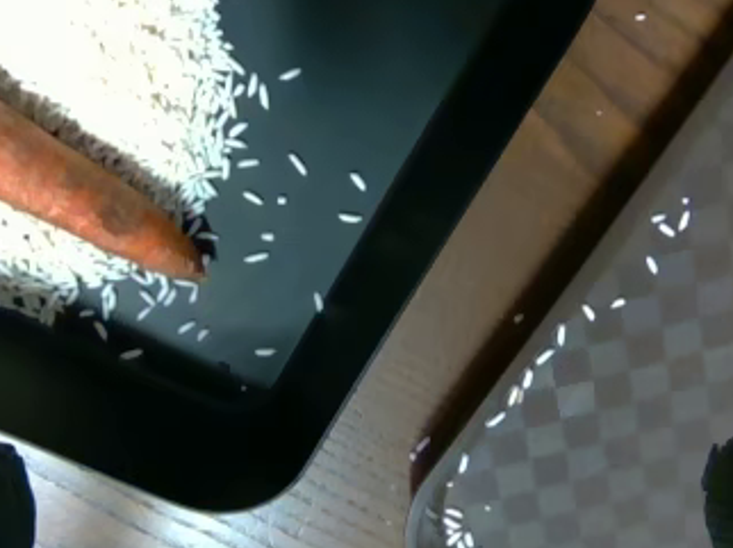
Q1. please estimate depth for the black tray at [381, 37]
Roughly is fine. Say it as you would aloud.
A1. twenty-one centimetres

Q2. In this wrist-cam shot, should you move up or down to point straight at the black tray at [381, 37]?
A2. up

